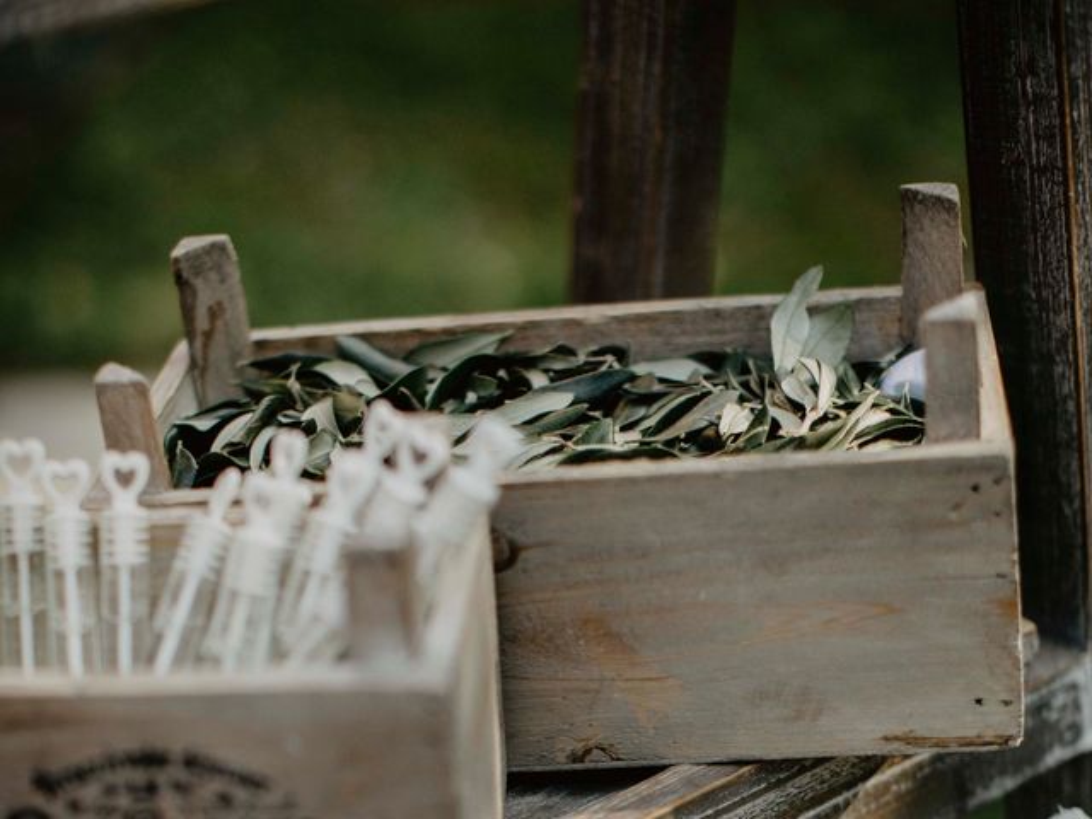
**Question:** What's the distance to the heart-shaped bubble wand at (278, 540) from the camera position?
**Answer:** Roughly 80.4 centimeters.

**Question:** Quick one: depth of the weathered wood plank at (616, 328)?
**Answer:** Roughly 104.3 centimeters.

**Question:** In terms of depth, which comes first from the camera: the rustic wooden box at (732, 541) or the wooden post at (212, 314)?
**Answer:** The rustic wooden box.

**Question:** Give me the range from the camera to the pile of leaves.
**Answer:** Roughly 96.1 centimeters.

